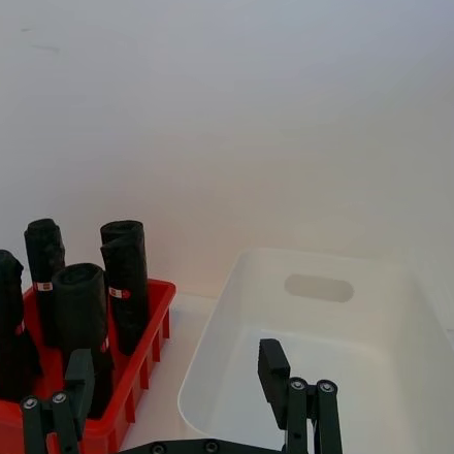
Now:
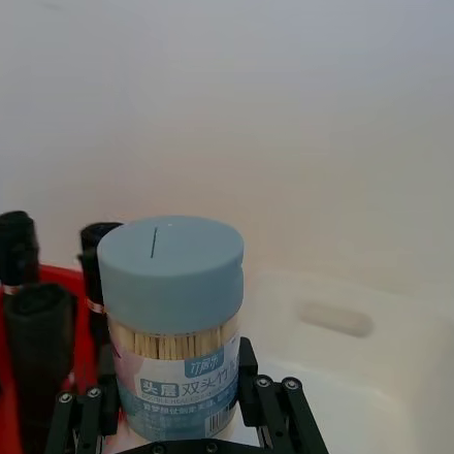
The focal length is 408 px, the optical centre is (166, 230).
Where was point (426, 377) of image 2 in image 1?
[398, 325]
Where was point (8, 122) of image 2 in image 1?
[23, 151]
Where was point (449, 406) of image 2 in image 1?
[415, 339]
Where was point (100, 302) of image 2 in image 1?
[120, 288]
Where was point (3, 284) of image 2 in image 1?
[36, 282]
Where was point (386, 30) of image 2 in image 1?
[330, 49]
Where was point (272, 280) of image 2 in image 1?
[263, 260]
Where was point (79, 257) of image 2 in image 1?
[101, 249]
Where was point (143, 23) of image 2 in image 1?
[136, 59]
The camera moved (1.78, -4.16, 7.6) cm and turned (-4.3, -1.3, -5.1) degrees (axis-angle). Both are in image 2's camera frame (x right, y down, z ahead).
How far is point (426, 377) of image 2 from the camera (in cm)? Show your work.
In image 1: (398, 325)
Lens distortion: small
With the camera's turn undone = (398, 325) rotated by (4.3, 1.3, 5.1) degrees = (398, 315)
Disparity in y = 315 − 377 = -62 px
Pixels from centre = 315 − 230 = 85 px
Depth = (focal length × move down − pixels from centre × move ahead) ÷ disparity = (408 × (-4.16) − 85 × 7.6) ÷ (-62) = (-1697.28 − 646) ÷ (-62) = -2343.28 ÷ (-62) = 37.8 cm
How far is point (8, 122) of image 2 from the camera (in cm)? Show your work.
In image 1: (23, 151)
Lens distortion: small
With the camera's turn undone = (23, 151) rotated by (4.3, 1.3, 5.1) degrees = (40, 107)
Disparity in x = 40 − 8 = 32 px
Pixels from centre = 40 − 166 = -126 px
Depth = (focal length × move right − pixels from centre × move ahead) ÷ disparity = (408 × 1.78 − (-126) × 7.6) ÷ 32 = (726.24 − (-957.6)) ÷ 32 = 1683.84 ÷ 32 = 52.6 cm
